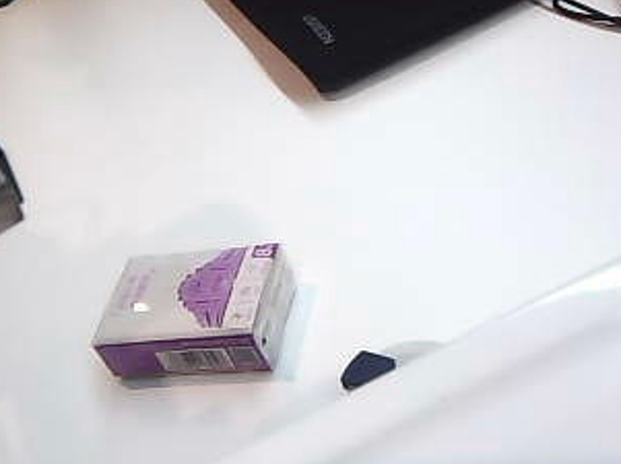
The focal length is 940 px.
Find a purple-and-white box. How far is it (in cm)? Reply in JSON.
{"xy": [207, 310], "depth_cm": 38.6}
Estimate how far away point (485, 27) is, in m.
0.543
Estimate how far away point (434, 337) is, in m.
0.370
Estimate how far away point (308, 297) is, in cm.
41.5
